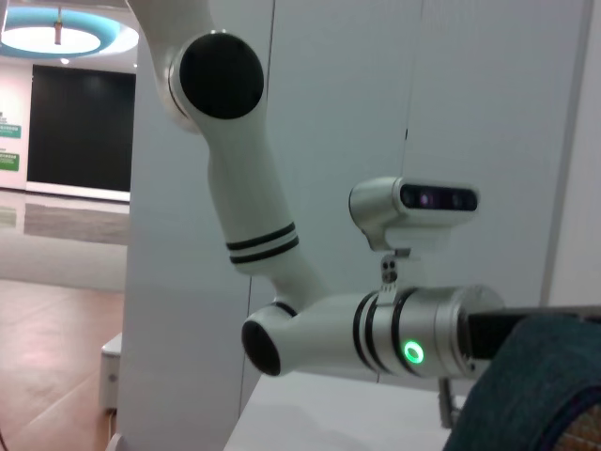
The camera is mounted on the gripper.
Determine the distance from pixel <426, 38> to pixel <325, 257>. [metres]
It's about 0.51 meters.

need distance pixel <89, 233> to pixel <19, 351>
[metres]
It's about 1.75 meters.

What's the distance between pixel <513, 262> and pixel <383, 169>? [metres]
Roughly 0.34 meters in a straight line.

